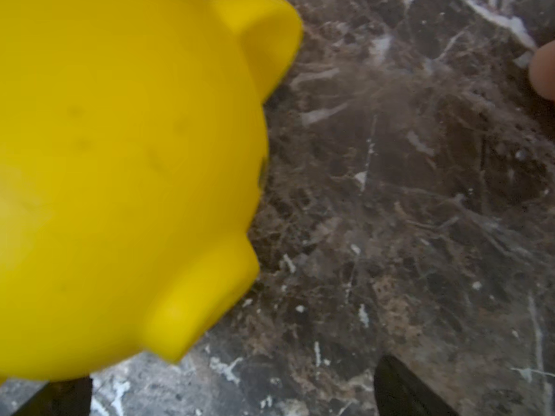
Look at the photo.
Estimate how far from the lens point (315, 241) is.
15.3 centimeters
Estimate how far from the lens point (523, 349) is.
17.4 centimeters
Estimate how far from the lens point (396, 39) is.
16.1 centimeters
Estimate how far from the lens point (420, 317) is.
16.3 centimeters
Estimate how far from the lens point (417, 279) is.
16.3 centimeters
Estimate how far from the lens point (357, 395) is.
15.7 centimeters
